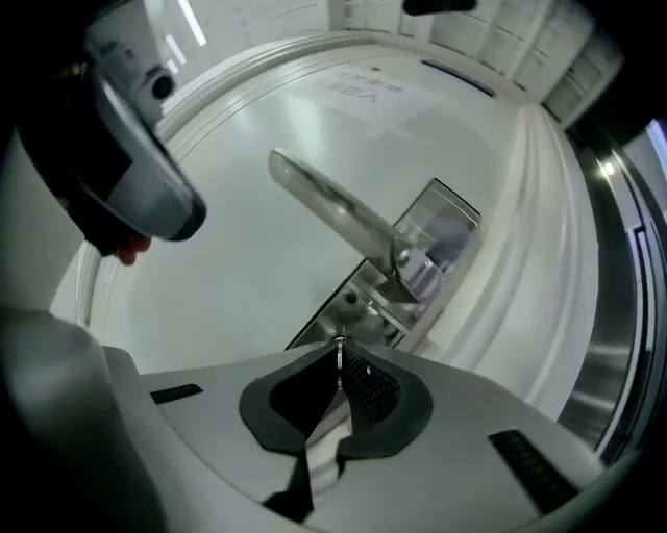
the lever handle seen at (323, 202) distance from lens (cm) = 8.3
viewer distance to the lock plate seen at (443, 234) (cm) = 13.6
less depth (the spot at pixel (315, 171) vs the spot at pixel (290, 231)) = spot at pixel (315, 171)
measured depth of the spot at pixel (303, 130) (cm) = 19.3
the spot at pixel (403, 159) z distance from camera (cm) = 16.7
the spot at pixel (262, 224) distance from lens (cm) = 16.4
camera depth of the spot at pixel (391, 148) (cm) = 17.3
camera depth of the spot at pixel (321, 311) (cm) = 13.6
